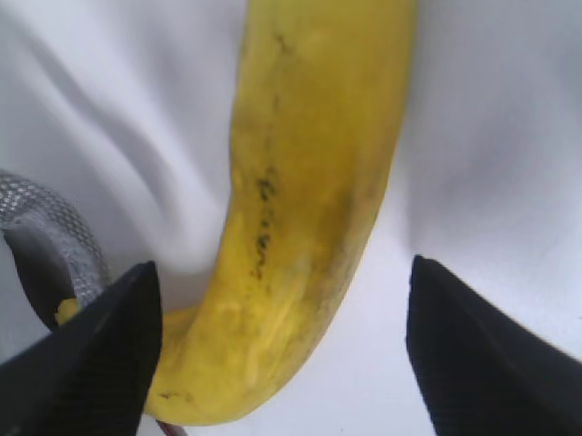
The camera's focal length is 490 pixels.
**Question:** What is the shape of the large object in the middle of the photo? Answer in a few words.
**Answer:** Long and gently curved

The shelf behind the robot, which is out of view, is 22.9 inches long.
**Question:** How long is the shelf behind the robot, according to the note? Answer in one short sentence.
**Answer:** The shelf is 22.9 inches long.

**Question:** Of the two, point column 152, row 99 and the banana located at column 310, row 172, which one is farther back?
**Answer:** point column 152, row 99

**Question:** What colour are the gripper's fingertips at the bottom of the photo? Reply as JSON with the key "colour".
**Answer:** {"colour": "black"}

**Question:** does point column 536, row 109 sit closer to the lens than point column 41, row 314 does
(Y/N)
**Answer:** Y

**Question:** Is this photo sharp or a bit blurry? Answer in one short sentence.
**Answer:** The photo is a bit blurry.

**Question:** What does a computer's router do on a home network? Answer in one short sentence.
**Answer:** A router passes data between the devices on the home network and the internet.

